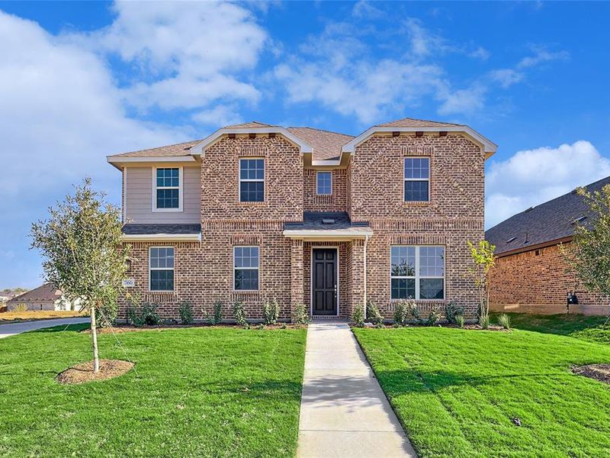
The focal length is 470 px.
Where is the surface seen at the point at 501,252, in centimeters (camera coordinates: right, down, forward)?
(933, 110, 2249)

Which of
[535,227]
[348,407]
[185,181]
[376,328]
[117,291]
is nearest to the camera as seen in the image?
[348,407]

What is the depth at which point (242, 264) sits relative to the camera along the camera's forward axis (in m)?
15.4

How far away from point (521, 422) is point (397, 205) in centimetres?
977

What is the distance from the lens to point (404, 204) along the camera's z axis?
1544 centimetres

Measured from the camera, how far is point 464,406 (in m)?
6.75

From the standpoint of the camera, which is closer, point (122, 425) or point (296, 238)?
point (122, 425)

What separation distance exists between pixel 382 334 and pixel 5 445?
8.73m

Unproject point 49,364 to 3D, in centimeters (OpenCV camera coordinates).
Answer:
(-509, 270, 934)

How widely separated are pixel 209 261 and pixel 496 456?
11.4 m

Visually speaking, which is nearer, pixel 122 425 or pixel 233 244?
pixel 122 425

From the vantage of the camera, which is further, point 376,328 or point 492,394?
point 376,328

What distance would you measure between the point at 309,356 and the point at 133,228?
865 cm

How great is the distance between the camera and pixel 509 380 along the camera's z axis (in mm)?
8070

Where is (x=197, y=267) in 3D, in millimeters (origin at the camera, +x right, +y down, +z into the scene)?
(-3498, 1254, 15323)

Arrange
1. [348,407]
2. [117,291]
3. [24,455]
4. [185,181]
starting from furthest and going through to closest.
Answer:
1. [185,181]
2. [117,291]
3. [348,407]
4. [24,455]

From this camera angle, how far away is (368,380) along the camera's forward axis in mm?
8388

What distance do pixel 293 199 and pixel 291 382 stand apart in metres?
8.27

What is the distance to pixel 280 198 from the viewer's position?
50.7 ft

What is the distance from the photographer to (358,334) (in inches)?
485

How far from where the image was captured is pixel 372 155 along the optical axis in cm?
1551

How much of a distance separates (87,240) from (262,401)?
453 centimetres

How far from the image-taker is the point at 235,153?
15.5 meters
